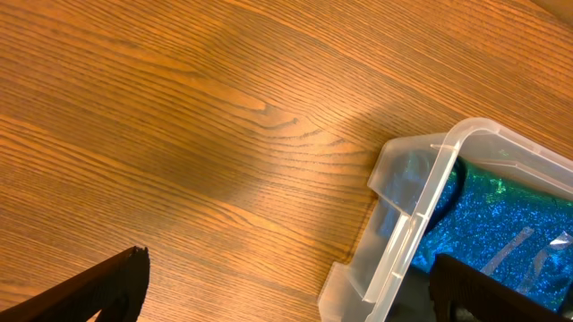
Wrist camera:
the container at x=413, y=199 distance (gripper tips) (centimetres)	17.2
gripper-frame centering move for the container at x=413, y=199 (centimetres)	right by 10.1; down by 5.8
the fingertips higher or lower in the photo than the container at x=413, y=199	lower
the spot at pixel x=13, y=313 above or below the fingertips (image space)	below
